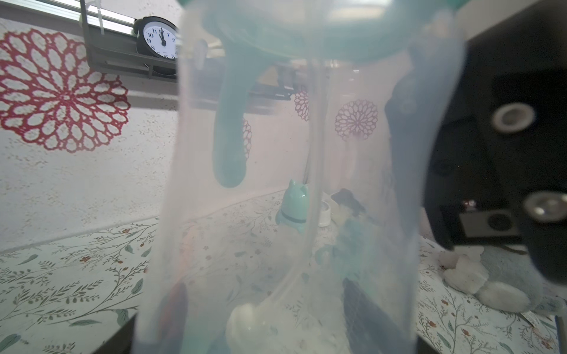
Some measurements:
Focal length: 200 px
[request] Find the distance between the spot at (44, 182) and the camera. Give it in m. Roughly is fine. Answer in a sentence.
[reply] The z-distance from the camera to the spot at (44, 182) is 0.40 meters.
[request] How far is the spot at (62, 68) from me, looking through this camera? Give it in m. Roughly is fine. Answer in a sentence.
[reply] The z-distance from the camera to the spot at (62, 68) is 0.37 meters.
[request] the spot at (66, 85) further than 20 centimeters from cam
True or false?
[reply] True
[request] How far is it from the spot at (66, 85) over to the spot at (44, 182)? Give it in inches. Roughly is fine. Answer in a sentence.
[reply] distance from the spot at (66, 85) to the spot at (44, 182) is roughly 7 inches
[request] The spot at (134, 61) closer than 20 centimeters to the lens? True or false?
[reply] False
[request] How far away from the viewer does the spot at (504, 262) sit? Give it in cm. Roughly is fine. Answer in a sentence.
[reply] Looking through the camera, the spot at (504, 262) is about 39 centimeters away.
